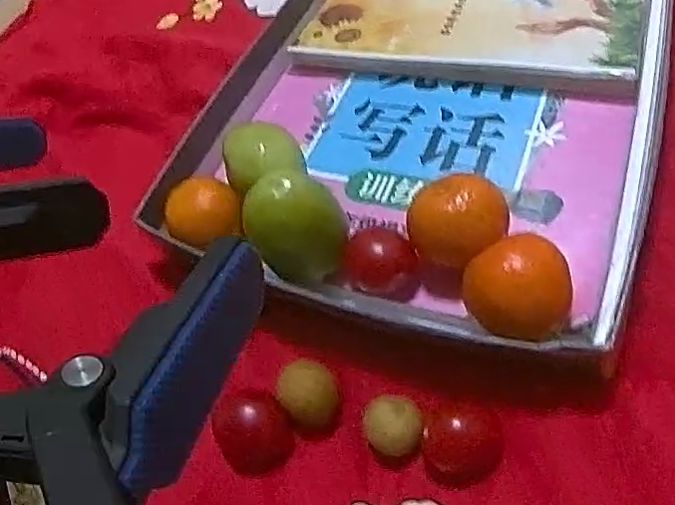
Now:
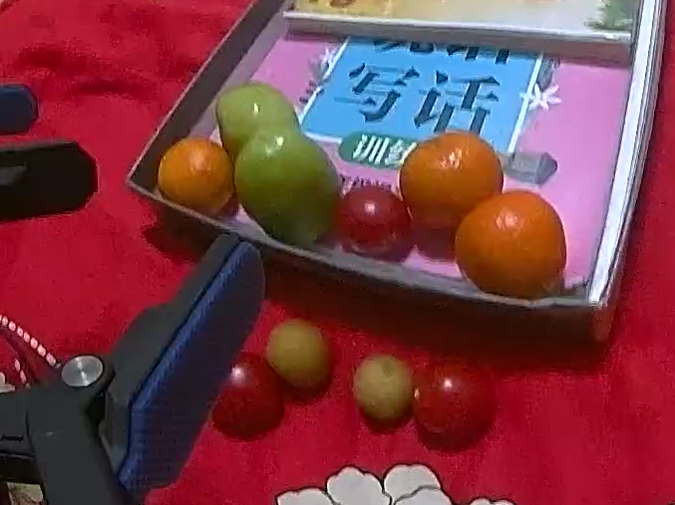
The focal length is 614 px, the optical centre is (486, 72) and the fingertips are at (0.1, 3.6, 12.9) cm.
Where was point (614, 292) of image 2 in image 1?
[620, 332]
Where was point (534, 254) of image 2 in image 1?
[541, 295]
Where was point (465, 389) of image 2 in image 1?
[473, 428]
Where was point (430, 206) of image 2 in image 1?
[437, 247]
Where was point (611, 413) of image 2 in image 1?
[617, 451]
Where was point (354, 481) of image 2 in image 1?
out of view
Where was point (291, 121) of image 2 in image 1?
[298, 161]
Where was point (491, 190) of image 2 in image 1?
[497, 233]
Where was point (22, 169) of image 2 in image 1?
[34, 208]
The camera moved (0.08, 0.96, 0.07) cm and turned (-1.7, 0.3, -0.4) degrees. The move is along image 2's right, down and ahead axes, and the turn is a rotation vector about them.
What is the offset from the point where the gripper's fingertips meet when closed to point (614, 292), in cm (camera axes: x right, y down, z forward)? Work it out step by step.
Match in image 1: (620, 332)
Lens distortion: too large to triangulate
Estimated depth: about 20.0 cm
Right of the camera: about 4.4 cm
Down from the camera: about 7.6 cm
From the fingertips = (right, down, depth) - fingertips = (4.4, 7.6, 20.0) - (0.1, 3.6, 12.9) = (4.3, 4.0, 7.1) cm
Is that point where the fingertips would close? no
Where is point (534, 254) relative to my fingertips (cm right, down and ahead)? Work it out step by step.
Match in image 1: (541, 295)
Lens distortion: too large to triangulate
Estimated depth: about 20.1 cm
Right of the camera: about 1.6 cm
Down from the camera: about 6.2 cm
From the fingertips = (right, down, depth) - fingertips = (1.6, 6.2, 20.1) - (0.1, 3.6, 12.9) = (1.5, 2.6, 7.2) cm
Is that point where the fingertips would close? no
